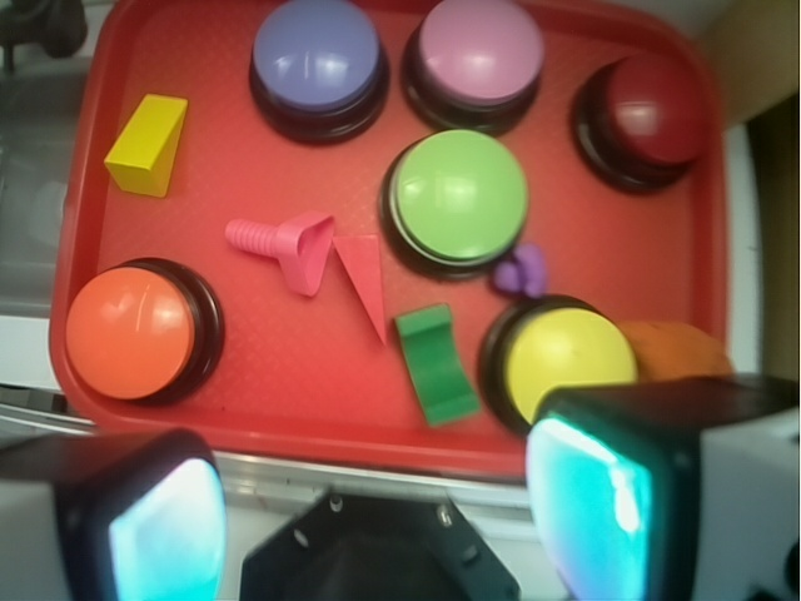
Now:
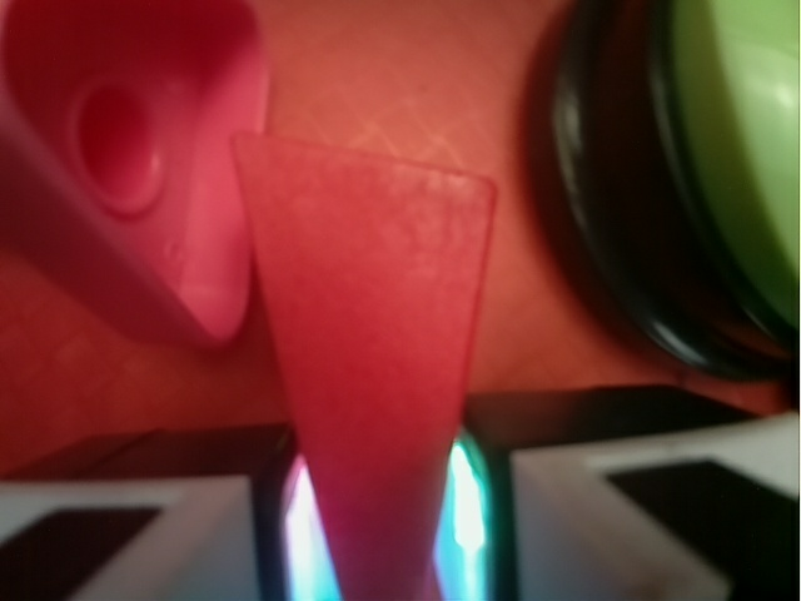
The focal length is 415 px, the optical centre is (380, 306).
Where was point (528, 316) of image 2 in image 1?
[390, 261]
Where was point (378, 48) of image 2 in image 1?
[341, 185]
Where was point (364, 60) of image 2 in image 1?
[337, 190]
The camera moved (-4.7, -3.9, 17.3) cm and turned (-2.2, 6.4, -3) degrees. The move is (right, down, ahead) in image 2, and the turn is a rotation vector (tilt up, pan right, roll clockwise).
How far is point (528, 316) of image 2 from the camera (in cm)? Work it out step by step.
Match in image 1: (390, 261)
Lens distortion: small
Without the rotation = (390, 261) rotated by (2.2, -6.4, 3) degrees = (346, 244)
Disparity in x = 346 - 528 = -182 px
Pixels from centre = 346 - 380 = -34 px
Depth = (focal length * move right - pixels from centre * move ahead) / disparity = (415 * (-4.7) - (-34) * 17.3) / (-182) = (-1950.5 - (-588.2)) / (-182) = -1362.3 / (-182) = 7.5 cm
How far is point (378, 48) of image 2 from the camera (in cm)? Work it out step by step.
Match in image 1: (341, 185)
Lens distortion: too large to triangulate
Estimated depth ≈ 7.2 cm
